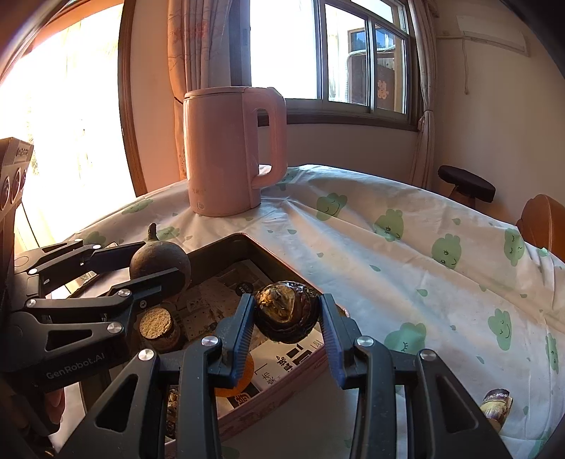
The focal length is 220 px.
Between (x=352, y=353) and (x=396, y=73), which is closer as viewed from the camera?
(x=352, y=353)

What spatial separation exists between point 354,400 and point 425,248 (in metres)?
0.218

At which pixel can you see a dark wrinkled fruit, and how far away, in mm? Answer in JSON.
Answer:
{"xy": [286, 314], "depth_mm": 106}

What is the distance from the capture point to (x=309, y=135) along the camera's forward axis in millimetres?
1182

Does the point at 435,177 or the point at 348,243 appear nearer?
the point at 348,243

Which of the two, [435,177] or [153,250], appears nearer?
[153,250]

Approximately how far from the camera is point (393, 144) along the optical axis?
1575 millimetres

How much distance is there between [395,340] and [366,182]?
24.5cm

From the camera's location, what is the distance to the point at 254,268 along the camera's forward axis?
0.234 m

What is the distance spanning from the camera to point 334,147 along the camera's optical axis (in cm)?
131.3

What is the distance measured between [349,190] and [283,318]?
0.273 metres

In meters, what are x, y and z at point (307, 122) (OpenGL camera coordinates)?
(0.129, 0.707, -1.128)

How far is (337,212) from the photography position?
31.4cm

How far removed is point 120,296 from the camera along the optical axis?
0.283 feet

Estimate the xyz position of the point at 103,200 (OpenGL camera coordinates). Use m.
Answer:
(-0.902, 0.215, -0.782)

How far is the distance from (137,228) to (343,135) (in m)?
1.367

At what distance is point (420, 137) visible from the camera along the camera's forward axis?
1644 mm

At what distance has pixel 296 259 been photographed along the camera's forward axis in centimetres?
25.7
